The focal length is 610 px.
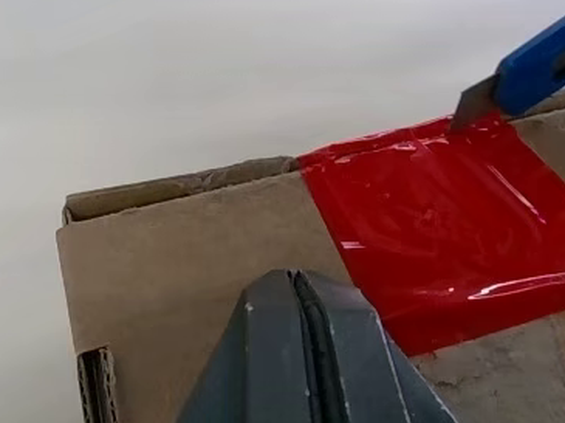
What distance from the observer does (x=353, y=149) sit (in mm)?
132

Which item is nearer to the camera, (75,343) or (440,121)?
(75,343)

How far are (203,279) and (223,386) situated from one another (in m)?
0.042

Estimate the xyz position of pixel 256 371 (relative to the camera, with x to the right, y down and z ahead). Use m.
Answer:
(-0.003, 0.017, 0.065)

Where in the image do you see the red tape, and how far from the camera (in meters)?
(462, 230), 0.120 meters

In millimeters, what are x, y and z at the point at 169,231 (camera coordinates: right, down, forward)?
(-21, 4, 113)

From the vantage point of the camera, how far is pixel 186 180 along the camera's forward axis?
0.396 feet

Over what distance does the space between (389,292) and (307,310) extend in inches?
1.20

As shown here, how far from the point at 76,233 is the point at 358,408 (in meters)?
0.071

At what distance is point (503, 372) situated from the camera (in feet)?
0.325

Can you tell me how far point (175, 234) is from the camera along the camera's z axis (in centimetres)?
11.3

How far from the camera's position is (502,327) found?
0.344 ft

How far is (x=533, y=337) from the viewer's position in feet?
0.341

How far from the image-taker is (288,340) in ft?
0.233

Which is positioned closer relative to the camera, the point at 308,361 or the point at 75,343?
the point at 308,361

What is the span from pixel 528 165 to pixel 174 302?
0.080 metres

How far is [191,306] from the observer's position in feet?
0.339
